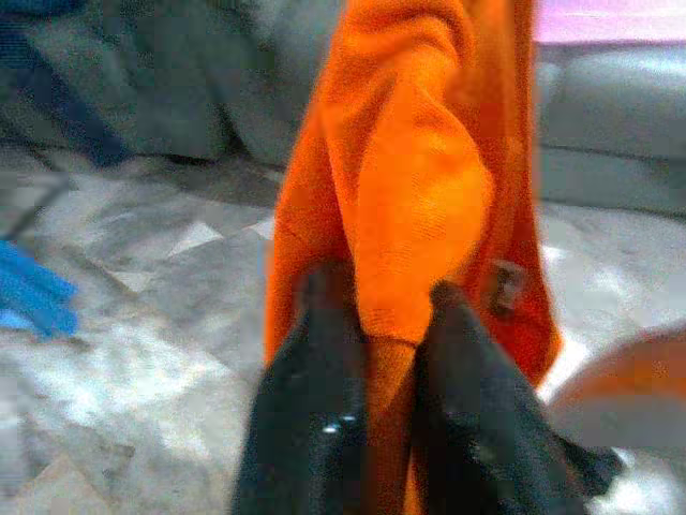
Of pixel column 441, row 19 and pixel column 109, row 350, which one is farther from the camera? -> pixel column 109, row 350
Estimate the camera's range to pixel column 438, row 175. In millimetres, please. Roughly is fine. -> around 79 mm
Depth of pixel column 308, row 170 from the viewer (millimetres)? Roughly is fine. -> around 96 mm
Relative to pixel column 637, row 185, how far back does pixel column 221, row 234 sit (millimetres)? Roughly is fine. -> around 165 mm
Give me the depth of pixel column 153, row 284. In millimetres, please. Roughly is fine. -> around 1011 mm
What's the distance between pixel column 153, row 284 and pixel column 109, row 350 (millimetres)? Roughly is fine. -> around 172 mm
